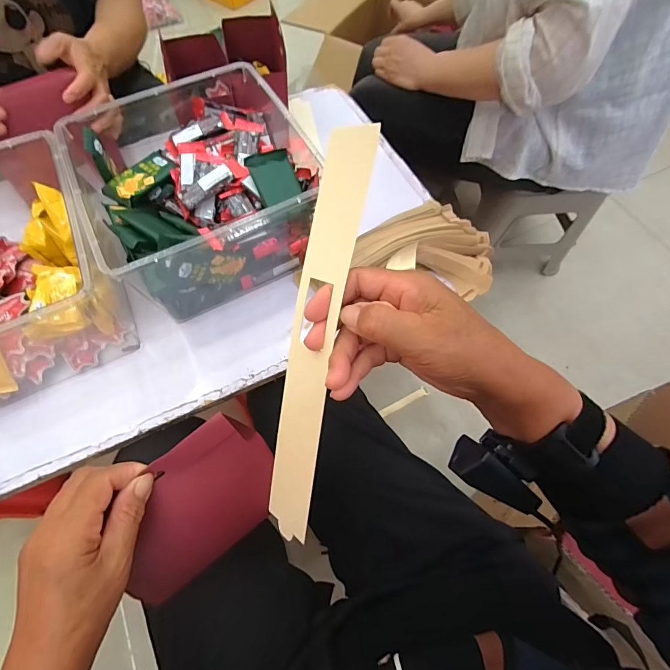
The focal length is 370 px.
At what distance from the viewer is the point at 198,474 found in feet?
1.04

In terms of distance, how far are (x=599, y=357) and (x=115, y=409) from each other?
1.10 m

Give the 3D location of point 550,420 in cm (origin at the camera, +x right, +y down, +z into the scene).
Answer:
(14.0, 5.6, 24.9)

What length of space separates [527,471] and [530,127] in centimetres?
62.8

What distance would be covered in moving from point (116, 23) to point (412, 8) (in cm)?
75.9

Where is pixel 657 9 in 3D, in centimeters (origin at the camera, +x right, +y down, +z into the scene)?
(44.6, -45.3, 52.3)

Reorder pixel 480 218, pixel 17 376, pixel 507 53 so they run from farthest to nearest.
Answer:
pixel 480 218
pixel 507 53
pixel 17 376

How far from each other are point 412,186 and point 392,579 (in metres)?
0.53

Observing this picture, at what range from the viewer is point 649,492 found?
25.2cm

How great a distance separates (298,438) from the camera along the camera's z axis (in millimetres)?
310

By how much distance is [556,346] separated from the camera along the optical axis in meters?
1.01

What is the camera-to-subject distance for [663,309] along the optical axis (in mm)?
1056

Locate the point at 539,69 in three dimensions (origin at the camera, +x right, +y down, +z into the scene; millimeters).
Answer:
(288, -377, 527)

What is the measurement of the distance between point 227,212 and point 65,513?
1.085 ft

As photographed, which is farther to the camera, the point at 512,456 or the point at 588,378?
the point at 588,378

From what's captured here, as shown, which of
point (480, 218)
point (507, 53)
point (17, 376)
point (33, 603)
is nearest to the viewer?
point (33, 603)

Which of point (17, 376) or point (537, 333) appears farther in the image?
point (537, 333)

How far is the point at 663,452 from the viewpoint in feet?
0.89

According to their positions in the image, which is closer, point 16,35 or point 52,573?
point 52,573

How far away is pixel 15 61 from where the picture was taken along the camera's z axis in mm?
583

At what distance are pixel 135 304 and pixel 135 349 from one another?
65 millimetres

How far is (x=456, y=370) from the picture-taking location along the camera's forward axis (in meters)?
0.24

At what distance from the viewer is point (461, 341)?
23.5 cm
